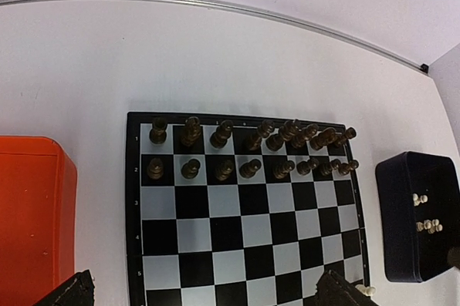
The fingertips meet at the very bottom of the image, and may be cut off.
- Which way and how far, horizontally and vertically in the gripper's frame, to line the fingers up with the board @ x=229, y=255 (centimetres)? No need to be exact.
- 2 cm to the right / 10 cm down
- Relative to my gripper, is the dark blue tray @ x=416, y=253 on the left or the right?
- Right
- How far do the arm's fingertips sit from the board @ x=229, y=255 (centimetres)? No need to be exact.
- 15 cm
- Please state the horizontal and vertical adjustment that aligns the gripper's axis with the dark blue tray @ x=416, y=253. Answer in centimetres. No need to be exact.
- 27 cm to the right / 13 cm down
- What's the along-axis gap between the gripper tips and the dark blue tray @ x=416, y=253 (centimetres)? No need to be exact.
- 11 cm
